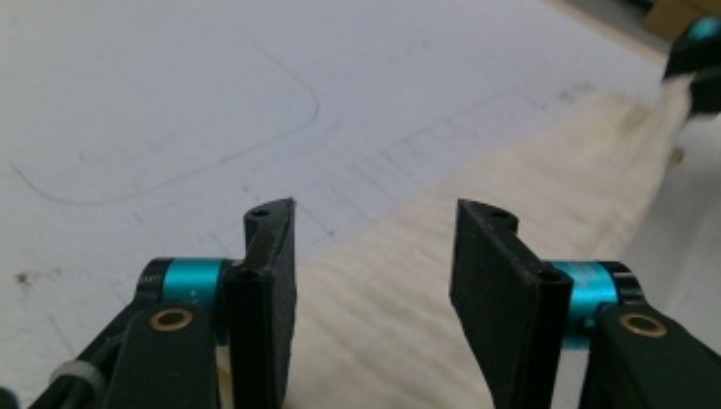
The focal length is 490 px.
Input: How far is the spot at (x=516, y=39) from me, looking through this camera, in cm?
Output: ~39.9 cm
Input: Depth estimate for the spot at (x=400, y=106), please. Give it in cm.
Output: ~27.9 cm
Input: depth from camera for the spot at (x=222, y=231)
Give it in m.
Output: ~0.181 m
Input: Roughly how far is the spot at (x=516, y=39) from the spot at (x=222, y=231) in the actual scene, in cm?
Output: ~31.5 cm
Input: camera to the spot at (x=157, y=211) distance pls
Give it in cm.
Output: ~17.9 cm
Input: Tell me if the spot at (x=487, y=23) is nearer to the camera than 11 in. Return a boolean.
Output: false
